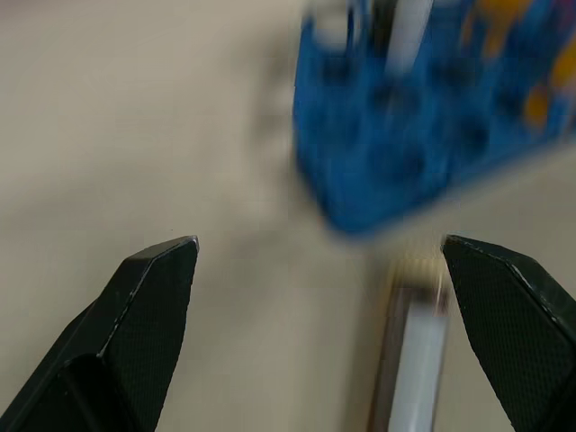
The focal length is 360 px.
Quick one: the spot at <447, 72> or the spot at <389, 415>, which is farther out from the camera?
the spot at <447, 72>
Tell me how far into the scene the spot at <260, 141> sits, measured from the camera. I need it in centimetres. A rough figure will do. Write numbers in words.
twenty-three centimetres
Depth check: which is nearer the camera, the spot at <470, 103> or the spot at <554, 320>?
the spot at <554, 320>
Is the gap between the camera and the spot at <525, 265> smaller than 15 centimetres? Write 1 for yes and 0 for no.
1
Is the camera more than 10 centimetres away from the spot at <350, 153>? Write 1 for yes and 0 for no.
1
